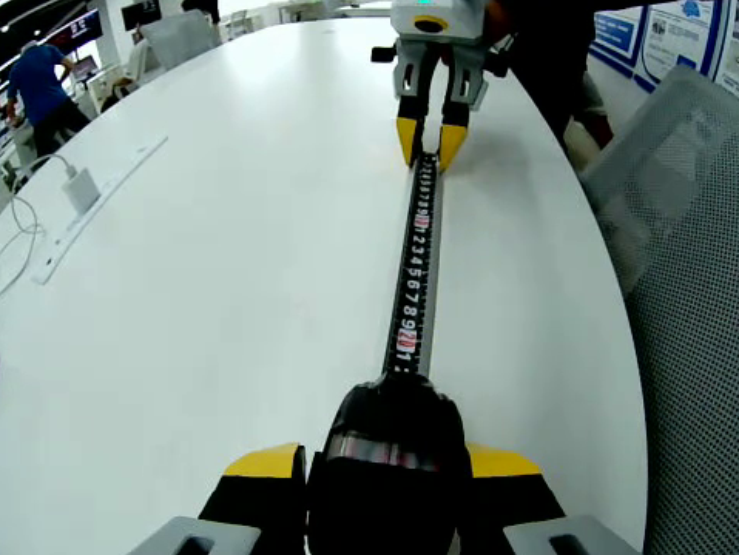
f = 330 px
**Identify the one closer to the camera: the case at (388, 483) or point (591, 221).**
The case at (388, 483)

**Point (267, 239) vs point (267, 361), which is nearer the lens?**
Point (267, 361)

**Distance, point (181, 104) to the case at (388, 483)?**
74.1cm

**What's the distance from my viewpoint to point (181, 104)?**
53.5cm

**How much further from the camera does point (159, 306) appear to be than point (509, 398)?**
4.9cm

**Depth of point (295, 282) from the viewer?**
22.5cm

